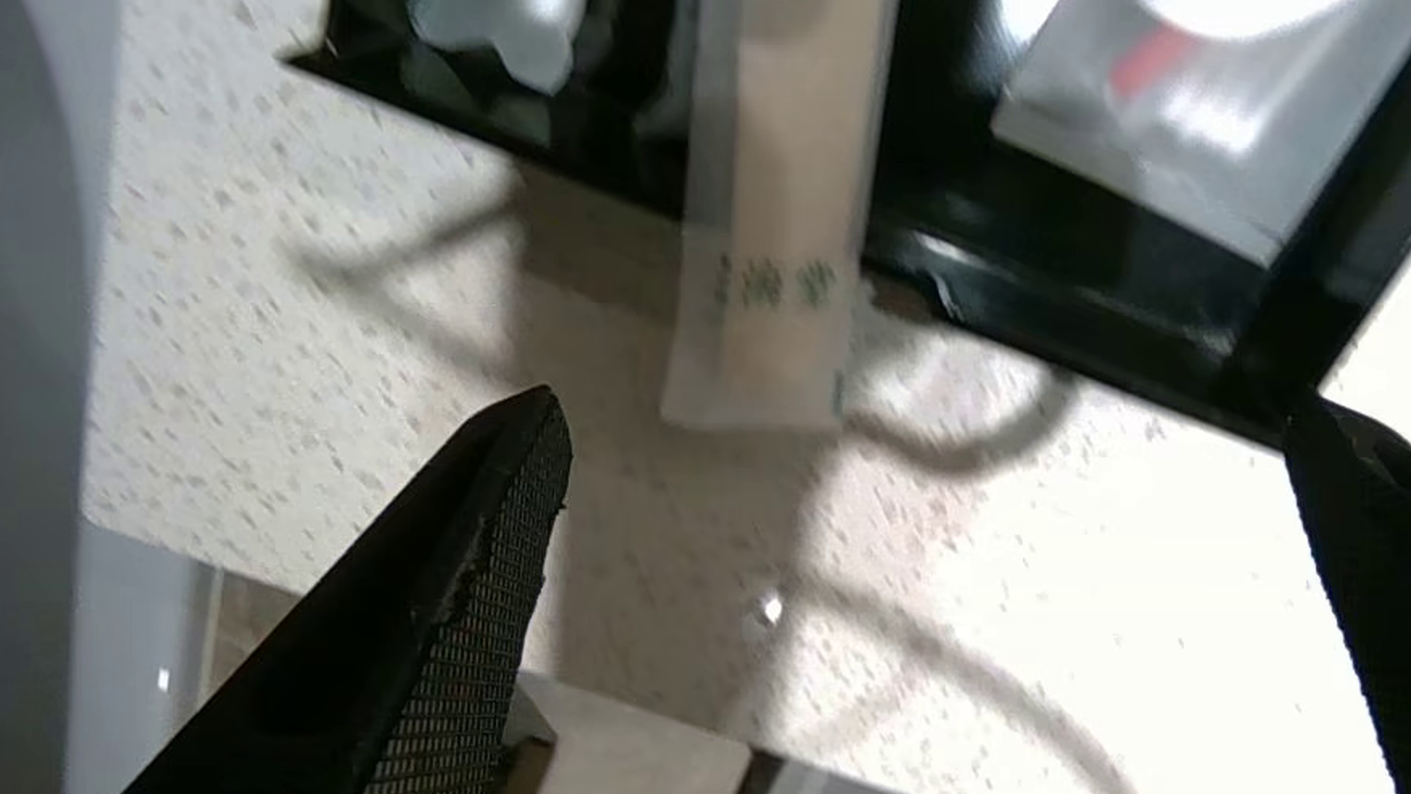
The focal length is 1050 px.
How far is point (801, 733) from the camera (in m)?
0.315
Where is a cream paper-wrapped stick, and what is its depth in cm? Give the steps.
Position in the image: (782, 105)
Endpoints: (693, 148), (872, 166)
Size in the image = √((872 − 693)² + (166 − 148)²) = 180 px
True size ≈ 3.5 cm
Distance from the camera = focal length × true size / size in the image = 1050 × 3.5 / 180 = 20.4 cm
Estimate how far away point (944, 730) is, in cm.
31.2
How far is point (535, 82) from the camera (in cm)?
22.1
